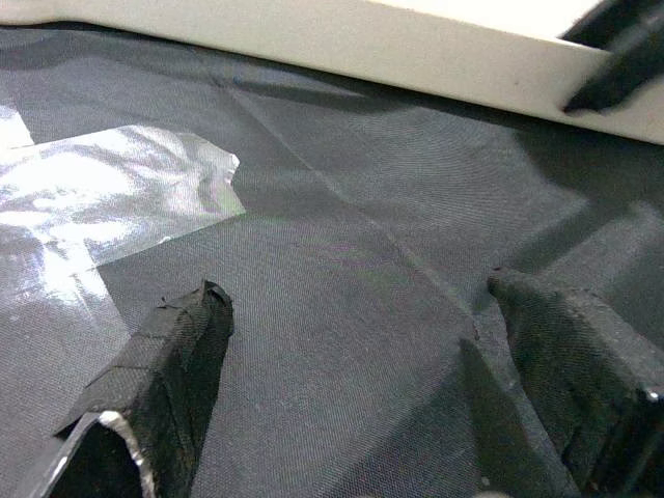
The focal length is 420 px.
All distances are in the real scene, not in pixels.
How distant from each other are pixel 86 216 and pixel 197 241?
35 millimetres

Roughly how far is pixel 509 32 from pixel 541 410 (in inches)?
6.04

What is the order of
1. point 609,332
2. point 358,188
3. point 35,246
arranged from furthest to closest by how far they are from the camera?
point 358,188 → point 35,246 → point 609,332

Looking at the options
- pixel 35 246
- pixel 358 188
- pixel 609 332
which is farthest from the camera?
pixel 358 188

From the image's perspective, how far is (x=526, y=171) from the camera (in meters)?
0.179

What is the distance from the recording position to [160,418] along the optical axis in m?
0.065

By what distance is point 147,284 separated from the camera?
119 mm

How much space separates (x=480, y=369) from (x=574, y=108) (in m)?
0.141

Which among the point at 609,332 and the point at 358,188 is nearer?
the point at 609,332

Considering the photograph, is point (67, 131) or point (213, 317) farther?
point (67, 131)

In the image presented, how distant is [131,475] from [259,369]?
0.044 meters

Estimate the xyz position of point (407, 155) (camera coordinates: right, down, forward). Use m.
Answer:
(0.031, -0.038, 0.175)

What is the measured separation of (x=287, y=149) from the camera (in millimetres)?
172

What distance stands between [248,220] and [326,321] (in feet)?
0.148

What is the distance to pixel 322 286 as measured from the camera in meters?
0.124

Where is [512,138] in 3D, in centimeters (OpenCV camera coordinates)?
(8.3, -5.0, 19.4)

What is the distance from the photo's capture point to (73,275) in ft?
0.381

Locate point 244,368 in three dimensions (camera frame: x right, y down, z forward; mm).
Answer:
(-22, 30, 104)

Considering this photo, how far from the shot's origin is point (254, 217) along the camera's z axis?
14.0 cm

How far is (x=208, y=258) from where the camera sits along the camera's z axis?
0.127 metres

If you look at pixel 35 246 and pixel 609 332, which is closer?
pixel 609 332

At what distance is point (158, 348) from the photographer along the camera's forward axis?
0.223 ft

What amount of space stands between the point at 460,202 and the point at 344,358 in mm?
80
